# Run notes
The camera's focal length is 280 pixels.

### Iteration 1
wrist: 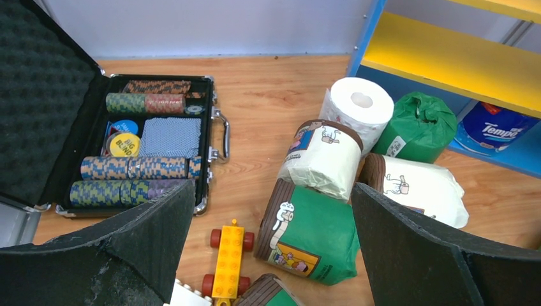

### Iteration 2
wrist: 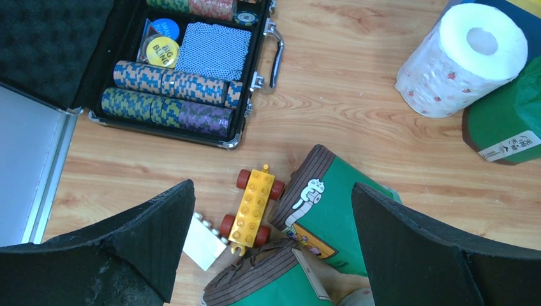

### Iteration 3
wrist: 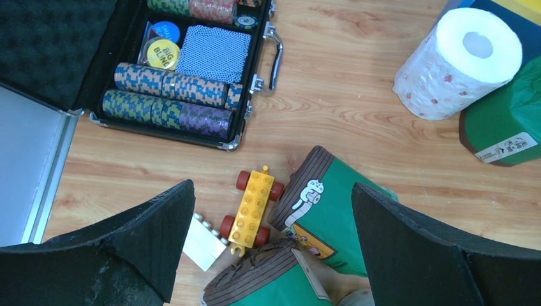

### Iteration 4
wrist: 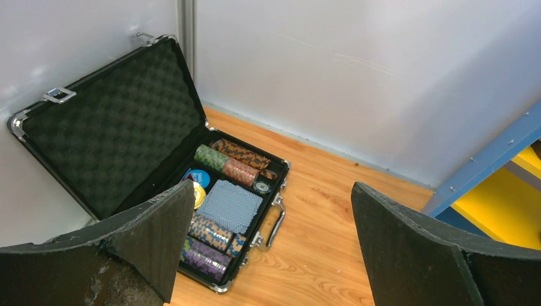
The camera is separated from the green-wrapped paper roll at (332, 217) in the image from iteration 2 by 286 millimeters.
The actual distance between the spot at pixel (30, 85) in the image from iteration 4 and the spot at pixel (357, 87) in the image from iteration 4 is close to 555 millimeters.
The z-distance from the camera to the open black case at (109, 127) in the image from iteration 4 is 427 millimeters.
